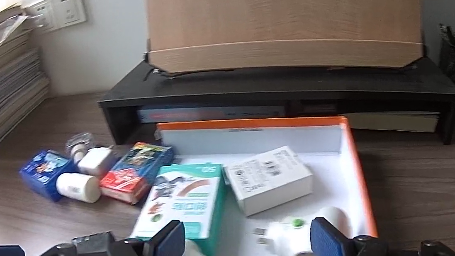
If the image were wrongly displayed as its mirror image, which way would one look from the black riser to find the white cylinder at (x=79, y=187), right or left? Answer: right
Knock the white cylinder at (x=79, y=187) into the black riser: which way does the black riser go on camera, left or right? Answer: right
